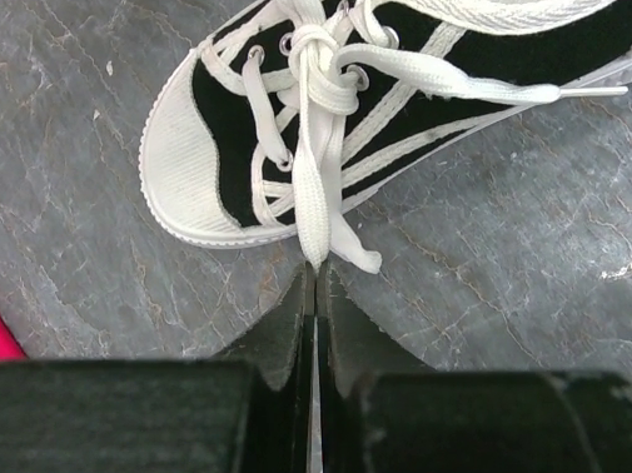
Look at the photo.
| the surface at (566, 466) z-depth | 1.2 inches |
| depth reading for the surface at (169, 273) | 10.4 inches |
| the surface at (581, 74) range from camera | 5.3 inches |
